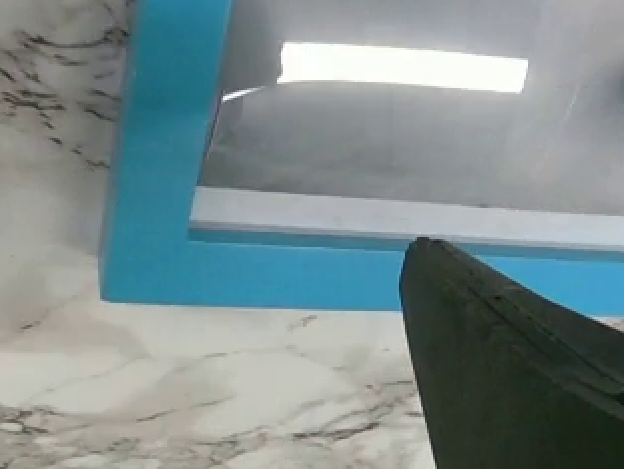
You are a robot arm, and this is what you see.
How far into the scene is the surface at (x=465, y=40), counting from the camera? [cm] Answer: That's 19.8 cm.
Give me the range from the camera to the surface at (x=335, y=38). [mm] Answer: The depth is 187 mm.
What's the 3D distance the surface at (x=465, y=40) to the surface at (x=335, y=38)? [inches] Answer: That's roughly 1.3 in.
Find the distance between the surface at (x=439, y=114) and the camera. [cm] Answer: 20.7 cm.
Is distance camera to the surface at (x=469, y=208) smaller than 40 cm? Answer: Yes
